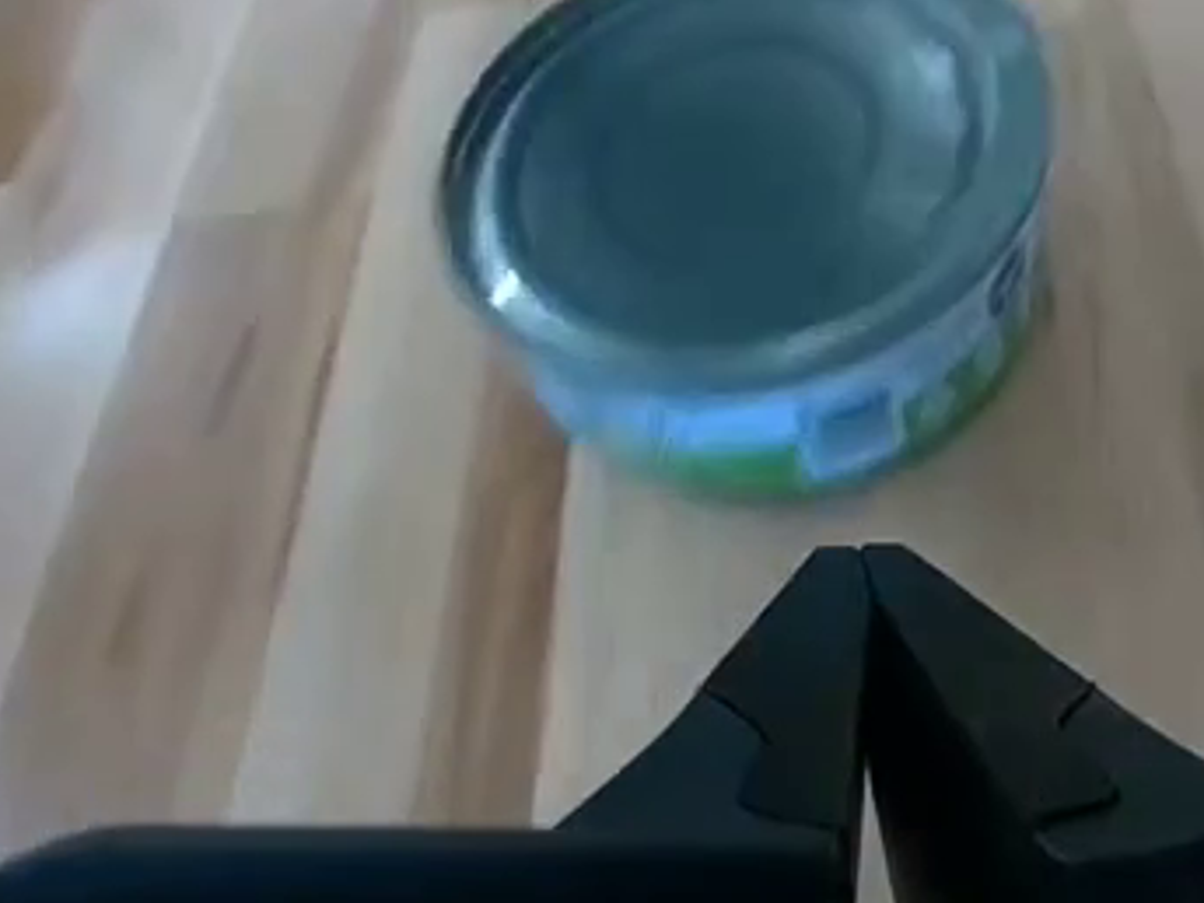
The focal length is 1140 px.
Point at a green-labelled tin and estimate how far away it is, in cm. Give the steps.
Pixel: (754, 134)
Edge pixels: (442, 211), (1041, 211)
Apparent size = 1041 - 442 = 599 px
Actual size ≈ 8.0 cm
Distance = focal length × actual size / apparent size = 1140 × 8.0 / 599 = 15.2 cm
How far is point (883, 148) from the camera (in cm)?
15.0
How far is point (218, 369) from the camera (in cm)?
19.7
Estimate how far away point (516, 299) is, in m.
0.147
